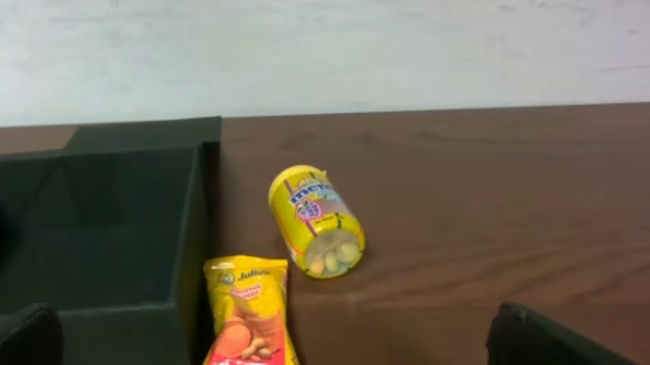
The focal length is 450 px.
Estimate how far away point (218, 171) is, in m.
0.49
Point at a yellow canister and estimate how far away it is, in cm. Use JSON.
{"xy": [320, 226], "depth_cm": 31.3}
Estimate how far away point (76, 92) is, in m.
0.61
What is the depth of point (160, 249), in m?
0.38
